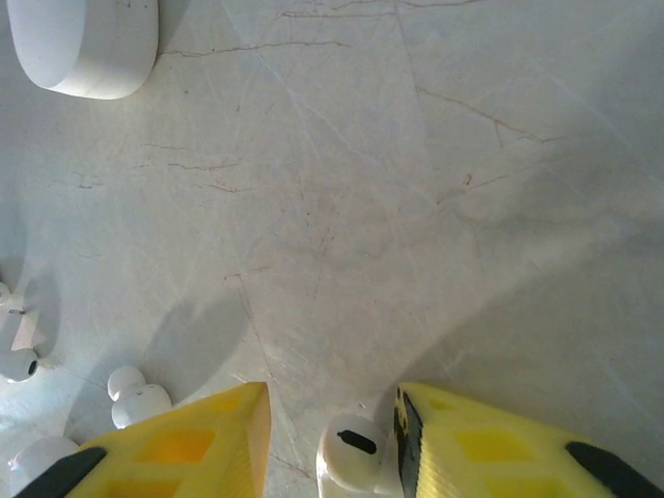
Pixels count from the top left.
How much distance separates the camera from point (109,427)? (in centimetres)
About 16.6 centimetres.

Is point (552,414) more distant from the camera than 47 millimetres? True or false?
True.

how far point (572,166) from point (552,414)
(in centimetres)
About 4.6 centimetres.

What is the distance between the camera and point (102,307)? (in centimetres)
About 15.6 centimetres.

